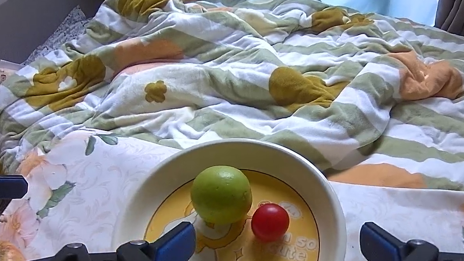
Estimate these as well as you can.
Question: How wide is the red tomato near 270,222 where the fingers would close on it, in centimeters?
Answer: 3.0cm

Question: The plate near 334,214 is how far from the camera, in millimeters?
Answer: 223mm

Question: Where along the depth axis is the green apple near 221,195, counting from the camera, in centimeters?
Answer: 22.6cm

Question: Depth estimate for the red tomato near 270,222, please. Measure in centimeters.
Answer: 22.9cm

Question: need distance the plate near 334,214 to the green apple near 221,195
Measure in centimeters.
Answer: 9.0cm

